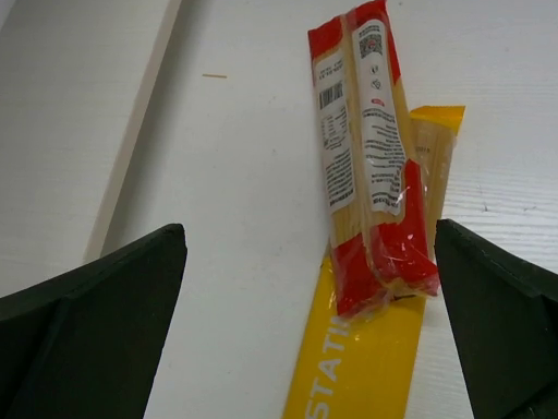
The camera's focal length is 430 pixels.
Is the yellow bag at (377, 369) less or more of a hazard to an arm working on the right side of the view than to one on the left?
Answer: More.
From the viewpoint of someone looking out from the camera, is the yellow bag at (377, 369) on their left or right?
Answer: Right.
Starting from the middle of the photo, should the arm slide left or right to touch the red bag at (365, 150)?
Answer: Right.
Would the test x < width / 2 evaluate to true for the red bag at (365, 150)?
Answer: No.
